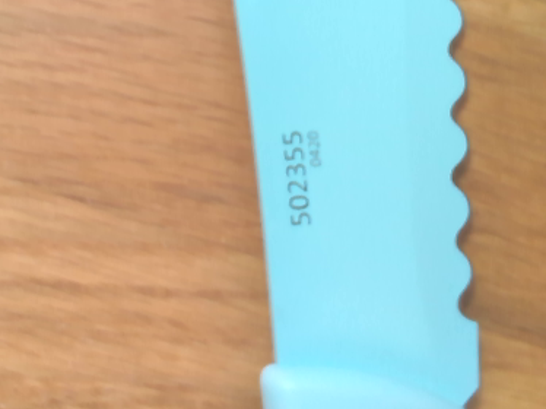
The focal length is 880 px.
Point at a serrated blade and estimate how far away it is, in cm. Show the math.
Location: (352, 38)
Opposite edges: (249, 103), (463, 86)
Size in pixels = √((463 - 249)² + (103 - 86)²) = 215 px
Physical size ≈ 3.5 cm
Depth = focal length × physical size / size in pixels = 880 × 3.5 / 215 = 14.3 cm
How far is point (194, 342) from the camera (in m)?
0.144
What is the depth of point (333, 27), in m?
0.142
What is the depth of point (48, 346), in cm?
14.4
